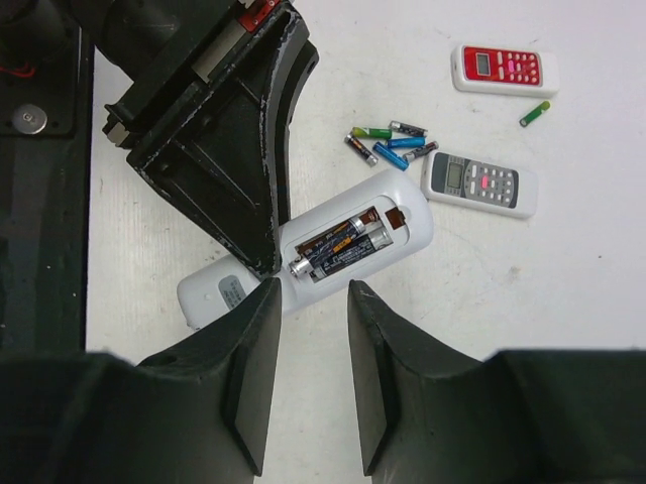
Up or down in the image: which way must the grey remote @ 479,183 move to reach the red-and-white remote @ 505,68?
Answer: up
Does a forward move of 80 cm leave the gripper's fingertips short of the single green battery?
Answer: no
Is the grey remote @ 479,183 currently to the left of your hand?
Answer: no
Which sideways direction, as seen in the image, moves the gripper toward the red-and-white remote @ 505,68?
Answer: right
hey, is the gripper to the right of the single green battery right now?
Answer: no
